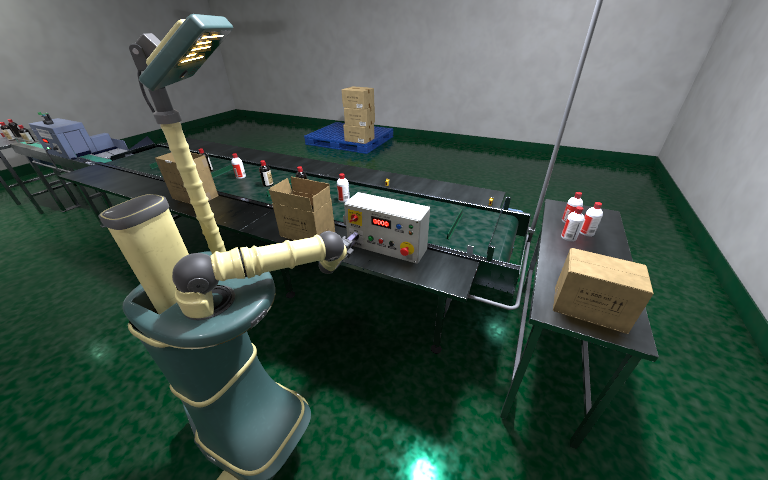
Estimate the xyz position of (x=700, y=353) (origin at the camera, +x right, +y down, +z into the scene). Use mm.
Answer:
(1921, 689, 1923)

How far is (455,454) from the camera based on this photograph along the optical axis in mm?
1490

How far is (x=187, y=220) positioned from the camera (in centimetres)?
333.7

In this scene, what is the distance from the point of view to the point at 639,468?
4.701 feet

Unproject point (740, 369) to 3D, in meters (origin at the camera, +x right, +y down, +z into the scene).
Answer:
(2.060, 0.748, 1.831)

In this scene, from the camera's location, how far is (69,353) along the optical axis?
198.4cm

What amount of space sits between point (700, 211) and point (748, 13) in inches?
77.26

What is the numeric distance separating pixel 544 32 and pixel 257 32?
16.427 ft

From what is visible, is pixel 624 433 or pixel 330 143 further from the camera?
pixel 330 143

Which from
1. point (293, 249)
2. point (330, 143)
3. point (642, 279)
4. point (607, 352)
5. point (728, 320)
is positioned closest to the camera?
point (293, 249)

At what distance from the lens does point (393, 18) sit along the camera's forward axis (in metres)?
4.88

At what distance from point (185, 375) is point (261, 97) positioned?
22.882 feet

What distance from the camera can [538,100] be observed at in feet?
15.11

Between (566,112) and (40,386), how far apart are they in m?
3.16

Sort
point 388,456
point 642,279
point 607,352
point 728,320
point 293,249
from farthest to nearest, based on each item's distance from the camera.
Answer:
1. point 728,320
2. point 607,352
3. point 388,456
4. point 642,279
5. point 293,249

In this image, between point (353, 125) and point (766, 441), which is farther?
point (353, 125)

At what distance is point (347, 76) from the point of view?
5672mm

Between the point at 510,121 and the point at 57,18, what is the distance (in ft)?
21.66

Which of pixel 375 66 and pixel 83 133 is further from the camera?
pixel 375 66

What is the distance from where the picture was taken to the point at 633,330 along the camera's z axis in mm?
1144

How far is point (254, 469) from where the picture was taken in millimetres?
1214

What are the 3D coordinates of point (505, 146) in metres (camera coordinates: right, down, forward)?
(1.960, -1.508, 5.111)

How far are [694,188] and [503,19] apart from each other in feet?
10.18
